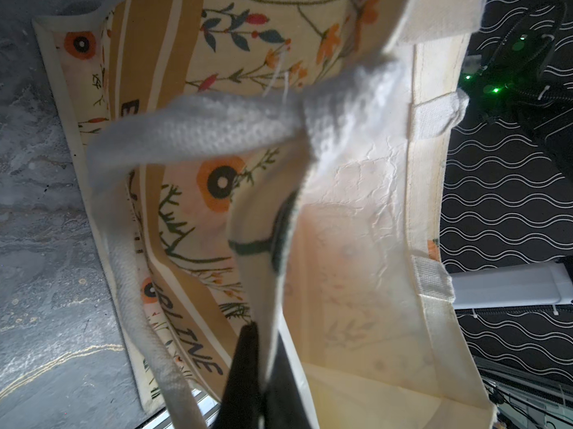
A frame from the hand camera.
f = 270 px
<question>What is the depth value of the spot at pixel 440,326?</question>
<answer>0.224 m, roughly.</answer>
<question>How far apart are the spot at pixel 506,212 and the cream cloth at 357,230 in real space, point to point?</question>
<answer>~0.640 m</answer>
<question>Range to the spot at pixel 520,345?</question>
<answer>Its depth is about 0.710 m.</answer>
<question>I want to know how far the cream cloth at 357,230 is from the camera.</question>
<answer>I'd estimate 0.259 m.</answer>
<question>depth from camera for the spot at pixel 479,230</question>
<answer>The spot at pixel 479,230 sits about 0.740 m away.</answer>
